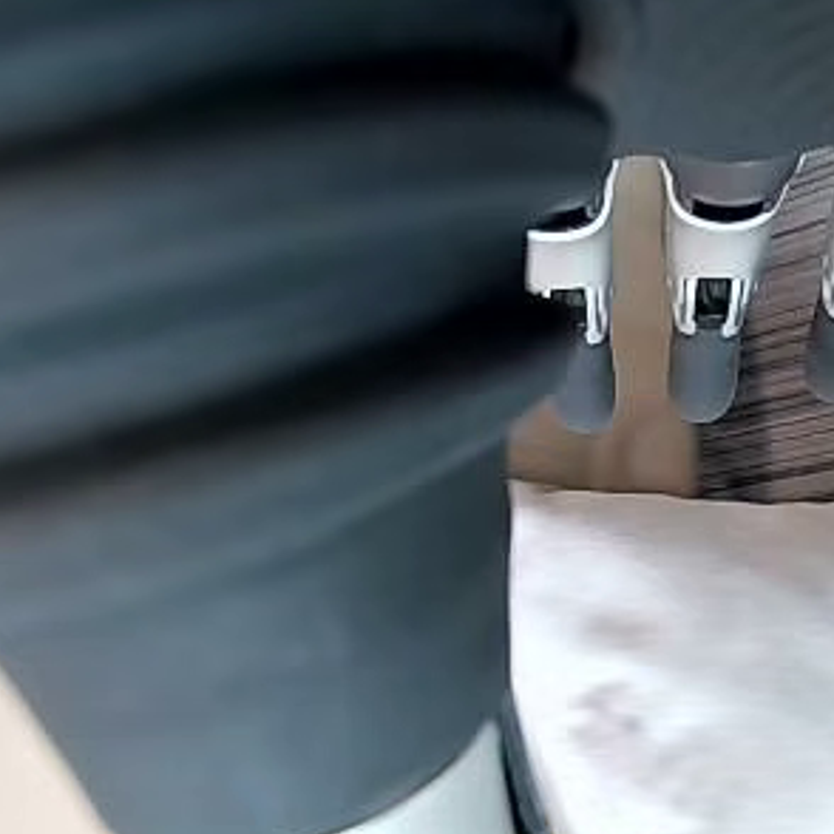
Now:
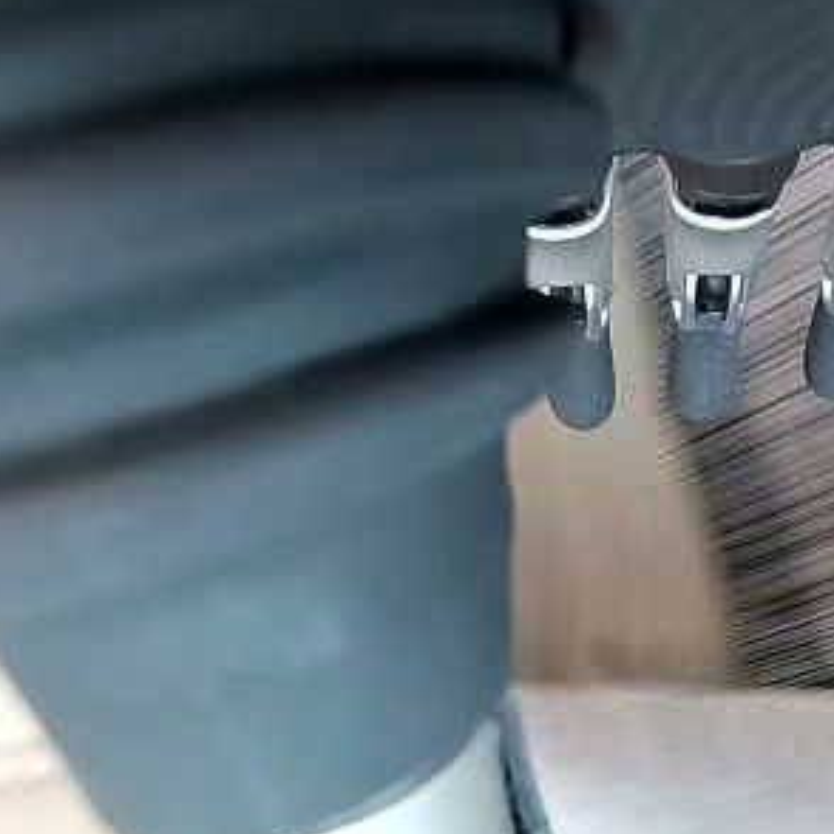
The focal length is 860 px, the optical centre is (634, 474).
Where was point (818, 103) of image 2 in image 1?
on the gripper
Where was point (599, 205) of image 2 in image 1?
on the gripper
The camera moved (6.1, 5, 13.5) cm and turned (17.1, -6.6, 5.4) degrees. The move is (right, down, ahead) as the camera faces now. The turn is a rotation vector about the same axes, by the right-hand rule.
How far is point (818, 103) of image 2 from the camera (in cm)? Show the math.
In image 1: it moves with the camera, so can't triangulate
Depth ≈ 8.2 cm
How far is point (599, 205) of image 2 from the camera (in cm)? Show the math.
In image 1: it moves with the camera, so can't triangulate
Depth ≈ 12.1 cm
